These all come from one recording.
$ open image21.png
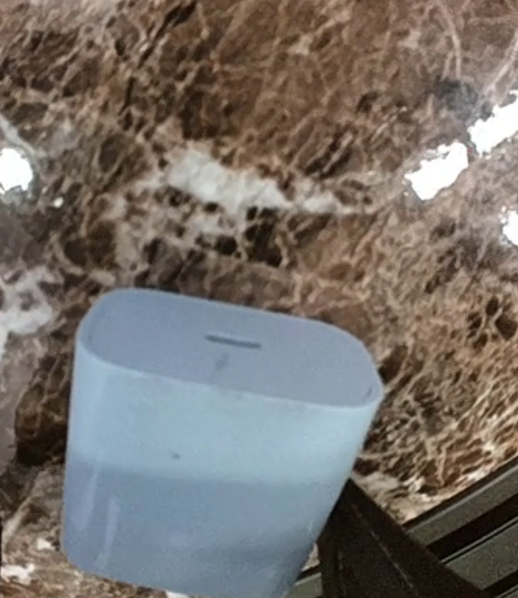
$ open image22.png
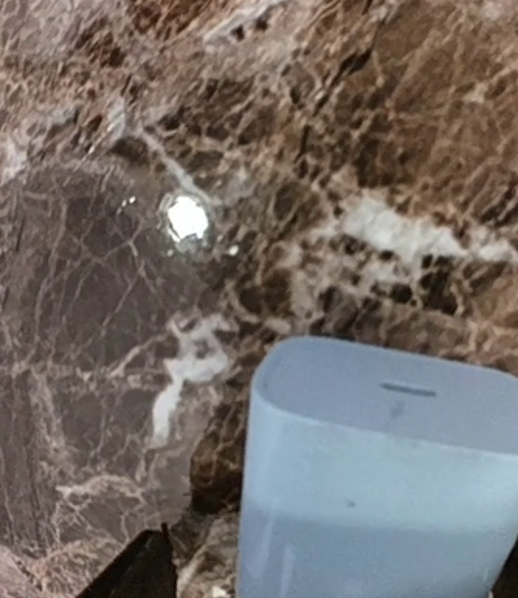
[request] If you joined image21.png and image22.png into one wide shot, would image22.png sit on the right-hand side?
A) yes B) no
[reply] B
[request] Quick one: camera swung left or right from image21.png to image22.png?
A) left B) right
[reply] A
